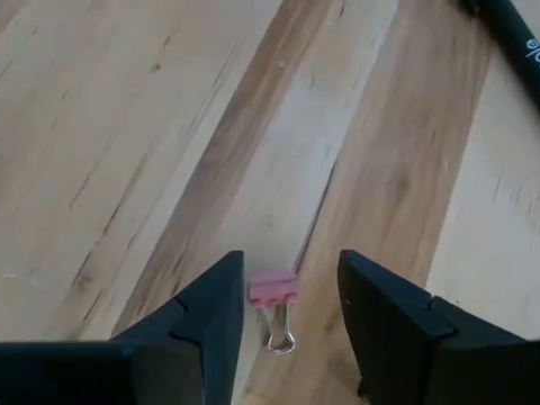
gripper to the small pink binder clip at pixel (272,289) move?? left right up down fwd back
0.7 cm left, 1.2 cm down and 0.5 cm forward.
